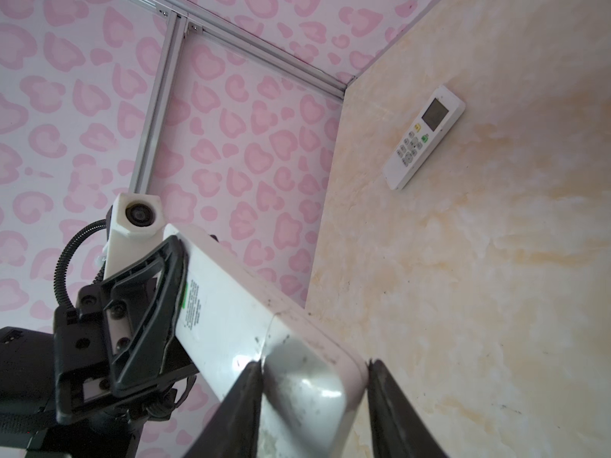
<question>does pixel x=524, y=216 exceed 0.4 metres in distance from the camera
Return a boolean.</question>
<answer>false</answer>
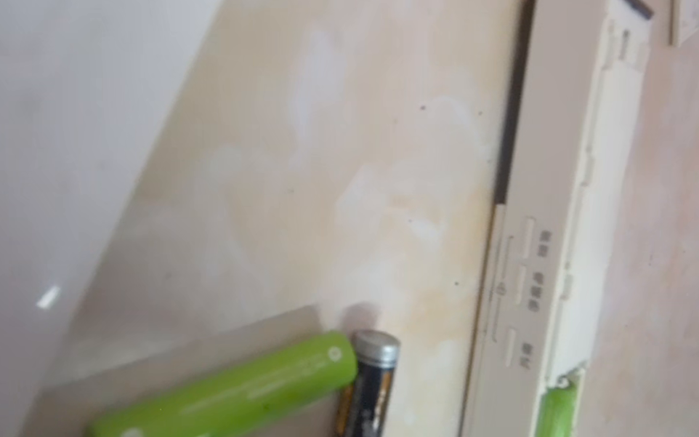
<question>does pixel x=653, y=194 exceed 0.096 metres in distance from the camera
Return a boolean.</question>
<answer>true</answer>
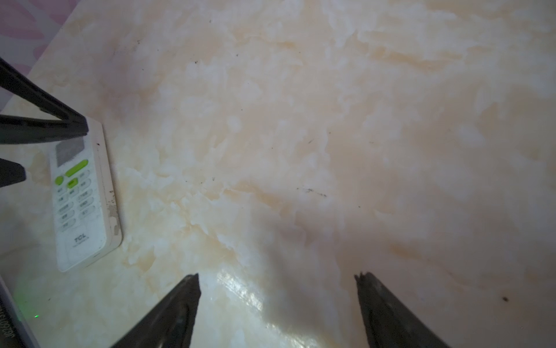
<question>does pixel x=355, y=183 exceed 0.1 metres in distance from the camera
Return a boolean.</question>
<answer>true</answer>
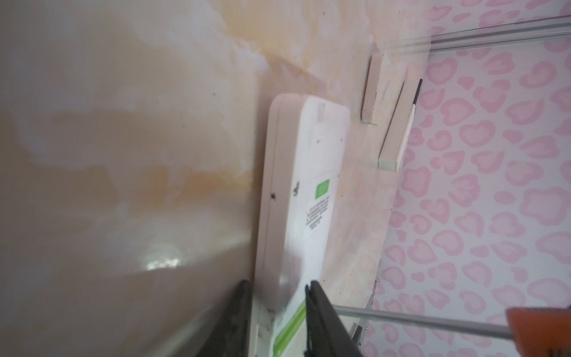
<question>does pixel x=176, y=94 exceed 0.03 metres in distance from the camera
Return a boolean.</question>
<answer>true</answer>
